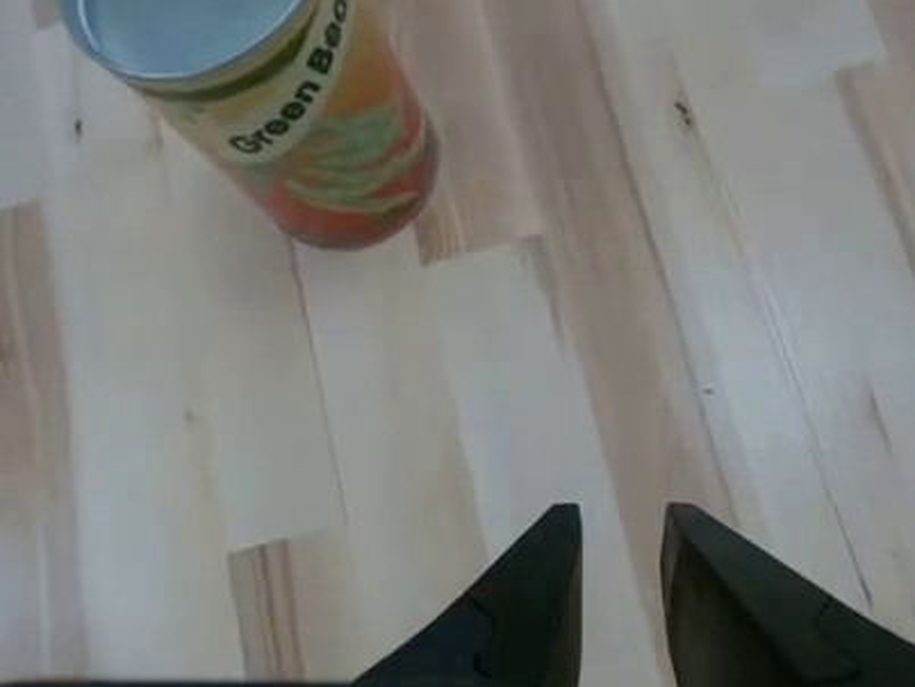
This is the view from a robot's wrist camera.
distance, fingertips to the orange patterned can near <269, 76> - 142 millimetres
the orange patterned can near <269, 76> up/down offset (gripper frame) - up by 70 millimetres
